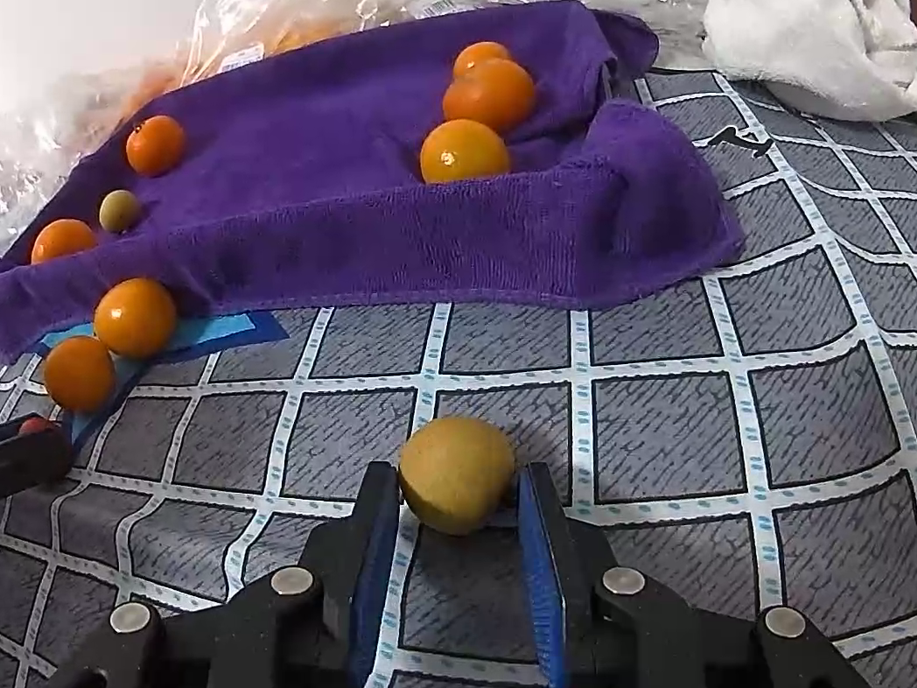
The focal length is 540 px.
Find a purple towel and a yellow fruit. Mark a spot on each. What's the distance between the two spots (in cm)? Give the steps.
Purple towel: at (622, 226), depth ≈ 14.7 cm
Yellow fruit: at (457, 463), depth ≈ 11.5 cm
Offset across the image ≈ 7.6 cm
Depth offset = 14.7 - 11.5 = 3.2 cm
Total distance = √(offset across the image² + depth offset²) = √(7.6² + 3.2²) = 8.2 cm
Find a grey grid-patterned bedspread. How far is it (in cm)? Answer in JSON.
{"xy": [787, 427], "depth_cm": 11.5}
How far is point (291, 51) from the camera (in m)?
0.314
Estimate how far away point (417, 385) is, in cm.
15.4
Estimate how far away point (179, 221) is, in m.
0.252
